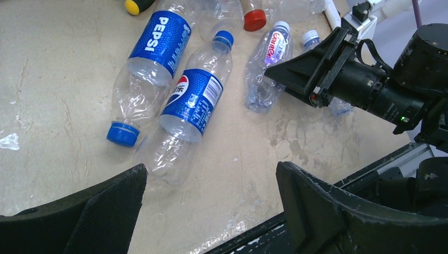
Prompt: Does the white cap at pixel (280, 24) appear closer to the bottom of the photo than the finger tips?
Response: No.

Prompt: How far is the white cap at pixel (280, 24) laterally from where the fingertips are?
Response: 10.5 centimetres to the right.

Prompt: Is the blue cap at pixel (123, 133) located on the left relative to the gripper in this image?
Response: Yes.

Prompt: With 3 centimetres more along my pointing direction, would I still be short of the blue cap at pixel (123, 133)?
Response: Yes.

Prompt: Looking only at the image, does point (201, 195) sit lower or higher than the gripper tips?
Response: Lower.

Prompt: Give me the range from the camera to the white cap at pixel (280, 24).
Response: Approx. 41.1 centimetres.

